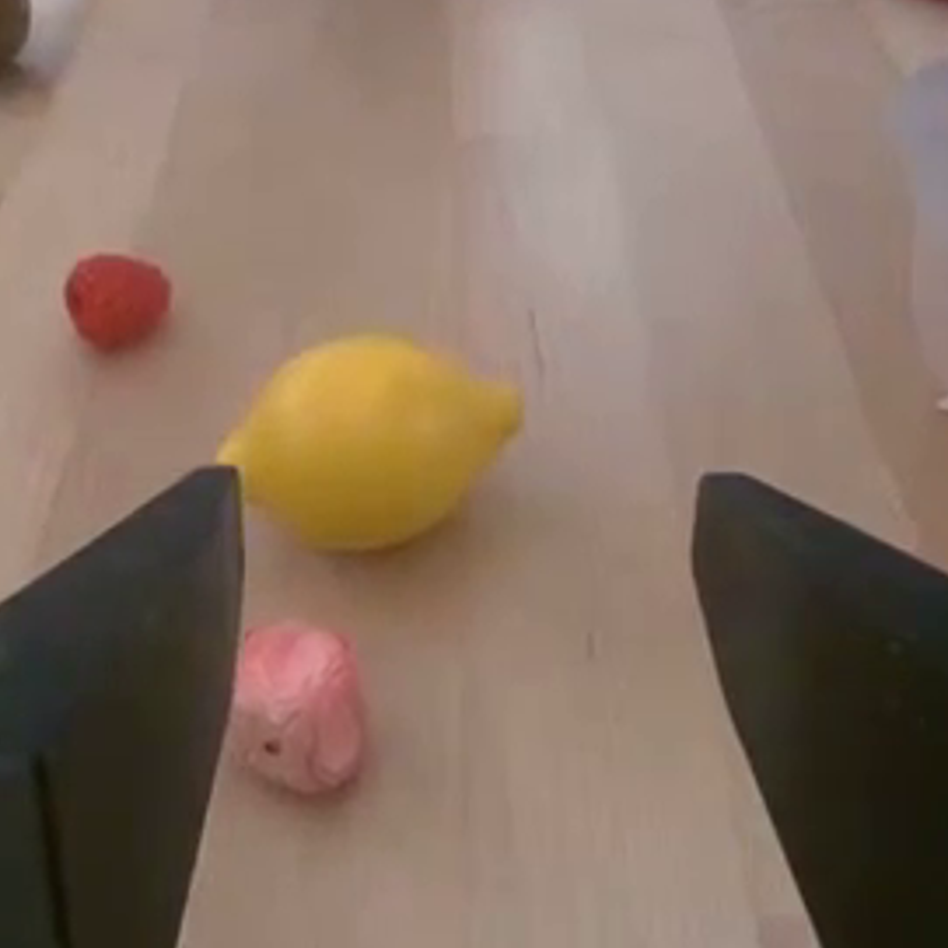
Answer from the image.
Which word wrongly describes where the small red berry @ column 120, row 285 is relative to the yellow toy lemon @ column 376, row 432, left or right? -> right
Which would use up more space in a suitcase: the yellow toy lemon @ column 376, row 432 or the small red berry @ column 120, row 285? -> the yellow toy lemon
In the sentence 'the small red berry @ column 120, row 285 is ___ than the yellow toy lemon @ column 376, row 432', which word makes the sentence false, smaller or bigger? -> bigger
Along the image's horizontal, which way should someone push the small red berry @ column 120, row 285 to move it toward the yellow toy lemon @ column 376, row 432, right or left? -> right
